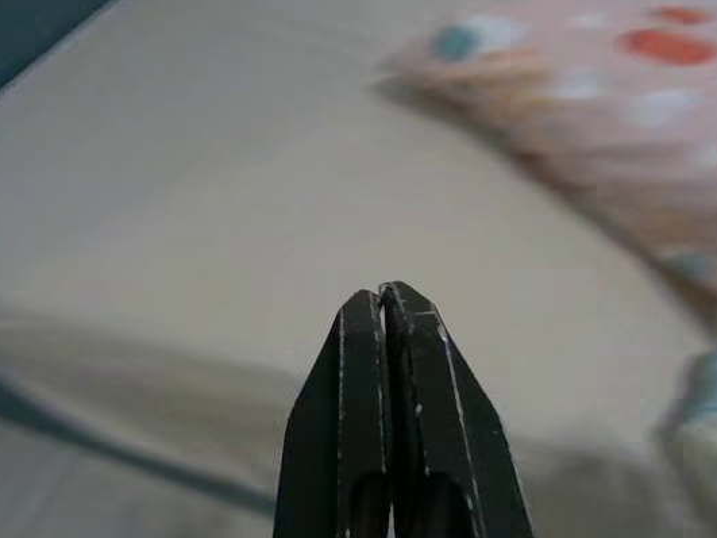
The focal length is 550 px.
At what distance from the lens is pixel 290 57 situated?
792mm

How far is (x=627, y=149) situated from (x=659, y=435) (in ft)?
0.774

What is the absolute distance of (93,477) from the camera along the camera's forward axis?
842mm

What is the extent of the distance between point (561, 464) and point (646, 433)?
0.067 m

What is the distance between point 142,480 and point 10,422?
0.240m

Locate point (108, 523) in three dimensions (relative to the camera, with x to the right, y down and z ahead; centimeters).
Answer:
(-36.6, 37.2, 81.3)

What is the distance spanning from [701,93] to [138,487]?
864 mm

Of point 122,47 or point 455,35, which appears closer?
point 455,35

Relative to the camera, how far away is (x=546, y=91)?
0.525m

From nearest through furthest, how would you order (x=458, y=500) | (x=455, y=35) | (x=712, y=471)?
(x=458, y=500) → (x=712, y=471) → (x=455, y=35)

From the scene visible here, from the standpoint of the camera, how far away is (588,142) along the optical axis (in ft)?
1.656

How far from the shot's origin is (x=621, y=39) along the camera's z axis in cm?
51.9

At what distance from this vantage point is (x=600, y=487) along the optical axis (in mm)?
428

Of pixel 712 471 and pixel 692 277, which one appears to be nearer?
pixel 712 471

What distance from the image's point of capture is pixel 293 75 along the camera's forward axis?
2.525 feet

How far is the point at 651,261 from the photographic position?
51.4cm

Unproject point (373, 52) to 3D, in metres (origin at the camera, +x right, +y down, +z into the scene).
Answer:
(0.022, -0.315, 0.791)

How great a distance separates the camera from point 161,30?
853 mm

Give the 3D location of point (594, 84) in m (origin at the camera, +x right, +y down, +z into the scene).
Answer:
(0.215, -0.168, 0.502)

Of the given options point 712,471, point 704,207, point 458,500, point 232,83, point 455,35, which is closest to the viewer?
point 458,500

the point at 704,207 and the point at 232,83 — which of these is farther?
the point at 232,83

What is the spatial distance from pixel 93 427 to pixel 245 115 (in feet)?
1.437

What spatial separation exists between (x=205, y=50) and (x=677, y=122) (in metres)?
0.642
